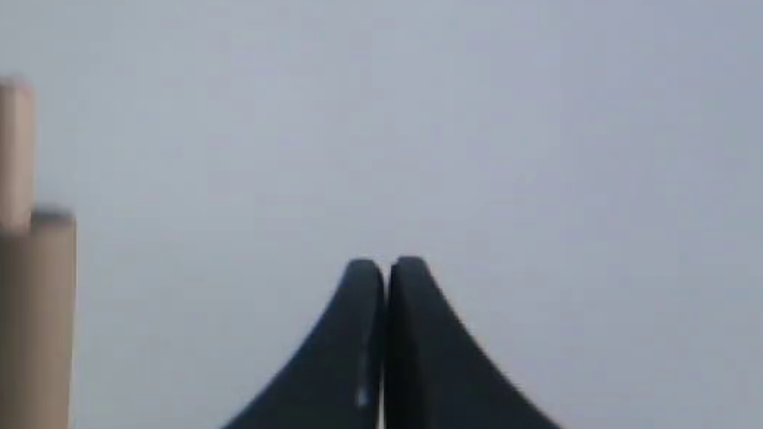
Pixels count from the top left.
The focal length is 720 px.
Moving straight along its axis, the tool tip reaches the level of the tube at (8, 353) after 0.141 m.
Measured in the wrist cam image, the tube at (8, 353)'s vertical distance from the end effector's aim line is 0.119 m down.
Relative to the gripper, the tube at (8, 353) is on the left.
